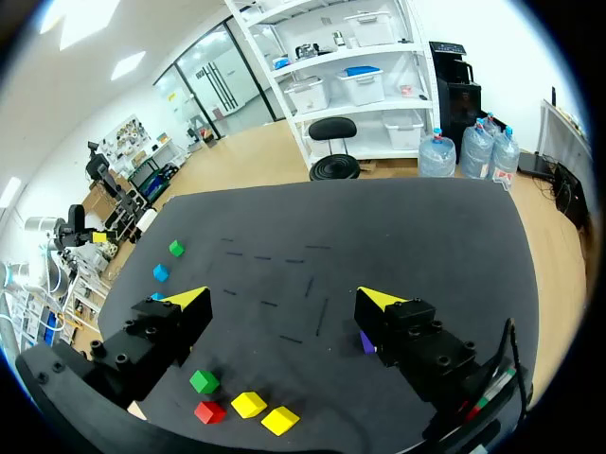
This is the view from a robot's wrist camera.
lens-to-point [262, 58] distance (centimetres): 111.4
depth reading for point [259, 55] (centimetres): 110.0
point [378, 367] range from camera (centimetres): 17.7
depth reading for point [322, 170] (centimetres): 124.8
